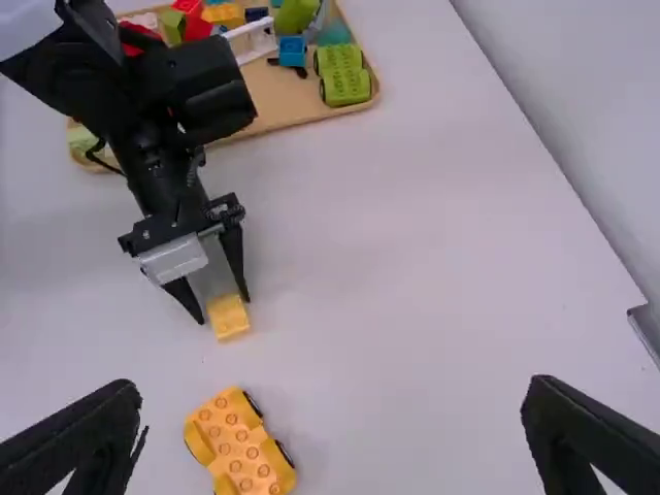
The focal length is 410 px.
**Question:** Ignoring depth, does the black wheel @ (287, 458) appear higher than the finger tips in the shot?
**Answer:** no

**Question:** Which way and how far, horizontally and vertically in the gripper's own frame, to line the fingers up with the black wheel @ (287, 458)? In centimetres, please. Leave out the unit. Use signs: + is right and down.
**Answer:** (-3.6, 21.3)

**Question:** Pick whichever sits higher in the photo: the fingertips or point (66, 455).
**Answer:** the fingertips

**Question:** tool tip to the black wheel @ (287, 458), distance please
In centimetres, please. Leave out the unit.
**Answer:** 26.1

